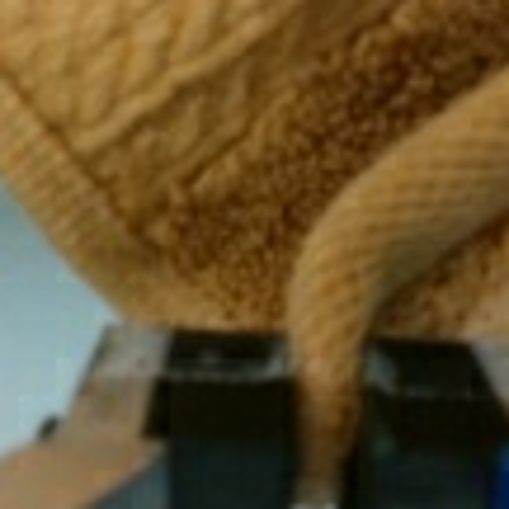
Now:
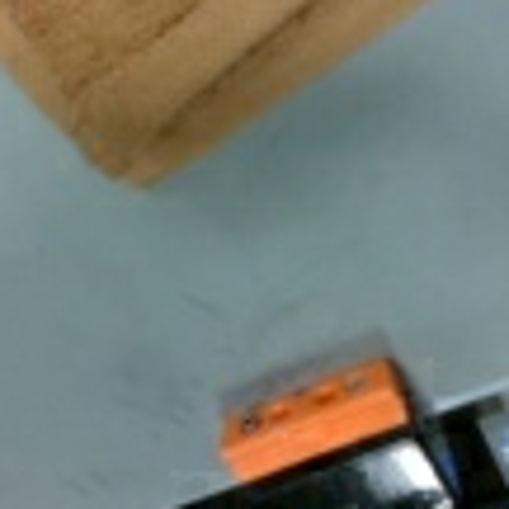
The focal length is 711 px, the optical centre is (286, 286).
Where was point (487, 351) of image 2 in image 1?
out of view
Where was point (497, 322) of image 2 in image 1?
out of view
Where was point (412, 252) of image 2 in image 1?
out of view
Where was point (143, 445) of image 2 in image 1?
out of view
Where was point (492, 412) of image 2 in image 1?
out of view
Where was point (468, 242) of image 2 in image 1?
out of view
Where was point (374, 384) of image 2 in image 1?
out of view
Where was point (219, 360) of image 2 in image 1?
out of view
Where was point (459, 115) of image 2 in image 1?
out of view
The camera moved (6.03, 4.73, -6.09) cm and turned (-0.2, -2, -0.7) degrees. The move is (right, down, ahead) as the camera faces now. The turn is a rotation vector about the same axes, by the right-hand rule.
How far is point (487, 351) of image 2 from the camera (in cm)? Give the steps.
Same point in image 1: out of view, so can't triangulate
Depth by eye ≈ 21.1 cm
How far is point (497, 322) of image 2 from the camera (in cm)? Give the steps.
Same point in image 1: out of view, so can't triangulate
Depth by eye ≈ 20.7 cm
